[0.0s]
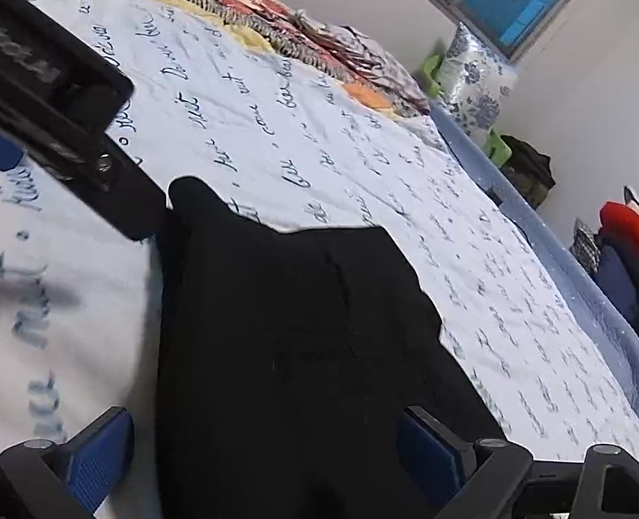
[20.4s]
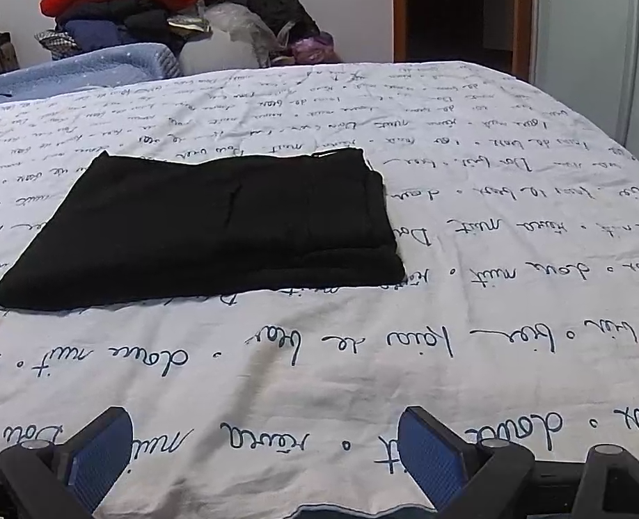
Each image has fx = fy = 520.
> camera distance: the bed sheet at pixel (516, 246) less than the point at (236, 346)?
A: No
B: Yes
A
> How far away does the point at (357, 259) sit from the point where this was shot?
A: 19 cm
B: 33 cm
B
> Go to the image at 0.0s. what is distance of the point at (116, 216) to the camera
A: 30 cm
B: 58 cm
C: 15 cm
C
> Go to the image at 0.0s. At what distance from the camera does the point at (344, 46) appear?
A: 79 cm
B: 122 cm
B
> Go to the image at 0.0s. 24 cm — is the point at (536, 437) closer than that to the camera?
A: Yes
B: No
B
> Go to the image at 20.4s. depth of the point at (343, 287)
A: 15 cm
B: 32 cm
B
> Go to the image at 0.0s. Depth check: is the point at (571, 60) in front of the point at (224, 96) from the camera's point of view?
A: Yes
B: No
B
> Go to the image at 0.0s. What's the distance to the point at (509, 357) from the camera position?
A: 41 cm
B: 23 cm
A
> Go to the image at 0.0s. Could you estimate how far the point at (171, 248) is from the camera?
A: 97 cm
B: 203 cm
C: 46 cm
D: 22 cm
D
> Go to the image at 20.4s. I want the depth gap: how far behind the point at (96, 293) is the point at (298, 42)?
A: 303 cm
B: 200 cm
B
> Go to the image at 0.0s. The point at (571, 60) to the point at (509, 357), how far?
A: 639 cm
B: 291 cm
B
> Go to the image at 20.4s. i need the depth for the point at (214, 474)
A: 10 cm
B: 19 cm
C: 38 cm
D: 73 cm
B
